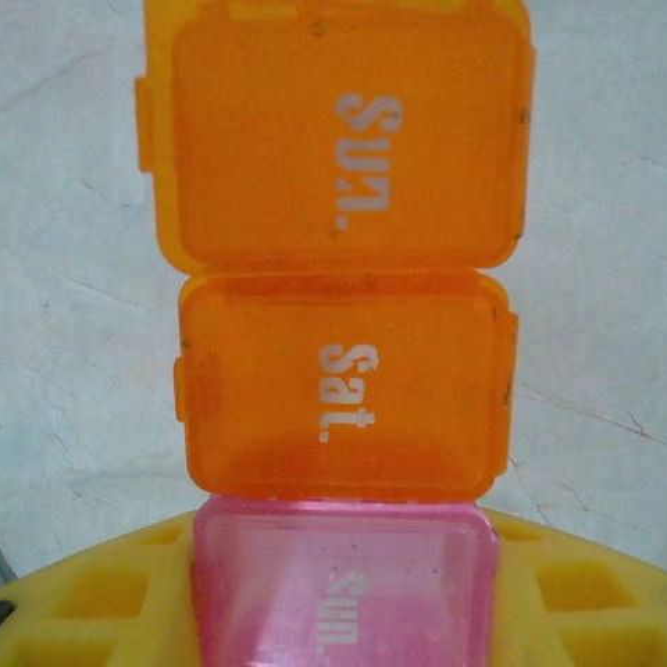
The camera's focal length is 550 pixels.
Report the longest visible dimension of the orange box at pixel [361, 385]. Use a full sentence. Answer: At full length, the orange box at pixel [361, 385] measures close to 40 mm.
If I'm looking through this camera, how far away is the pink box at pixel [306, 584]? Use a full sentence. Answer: The depth of the pink box at pixel [306, 584] is 68 mm.
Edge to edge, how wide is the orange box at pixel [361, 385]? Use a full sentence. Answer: A grasp on the orange box at pixel [361, 385] requires a jaw opening of about 27 mm.
